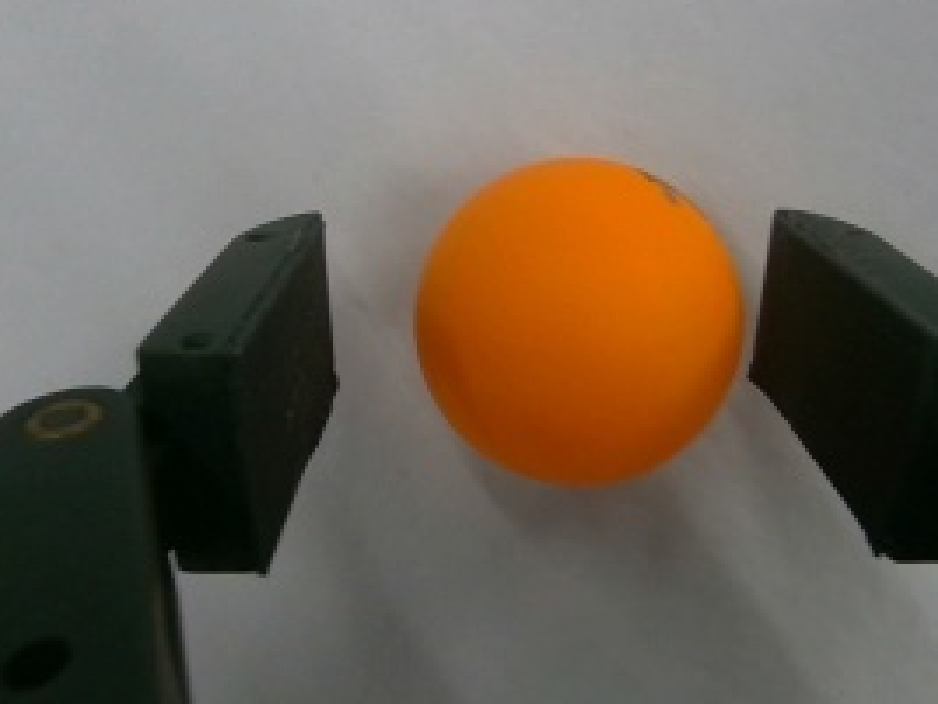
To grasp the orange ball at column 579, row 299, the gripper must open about 1.5 in.
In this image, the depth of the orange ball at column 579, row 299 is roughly 3.3 in.
